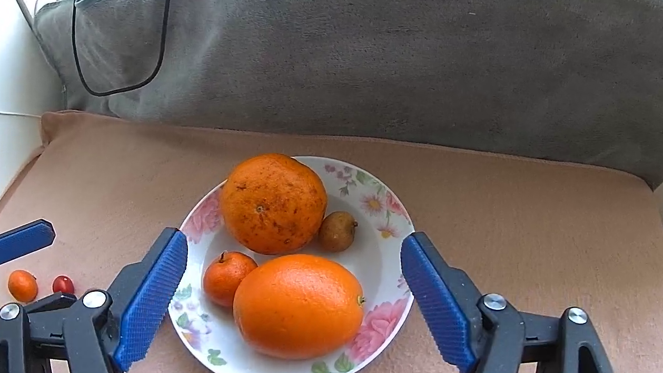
(1) Is the large speckled orange near (x=273, y=202) narrow enough to fit between the fingers when they open to 5cm? True or false?
Solution: False
(2) Say whether the large speckled orange near (x=273, y=202) appears up or down from the flowered plate near (x=205, y=327) in the image.
Solution: Up
(3) To place the large speckled orange near (x=273, y=202) at the smooth orange near (x=223, y=275), would a person move it down or up in the picture?
Solution: Down
